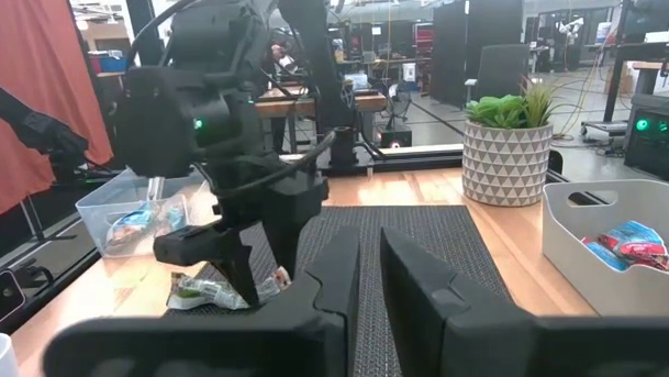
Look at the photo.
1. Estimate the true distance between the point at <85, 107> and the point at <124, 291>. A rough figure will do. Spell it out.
three hundred eleven centimetres
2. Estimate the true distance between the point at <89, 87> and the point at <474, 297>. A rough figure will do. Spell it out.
three hundred sixty centimetres
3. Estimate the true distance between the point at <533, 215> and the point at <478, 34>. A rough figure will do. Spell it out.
four hundred nineteen centimetres
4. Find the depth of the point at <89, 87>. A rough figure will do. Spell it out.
two hundred ninety-one centimetres
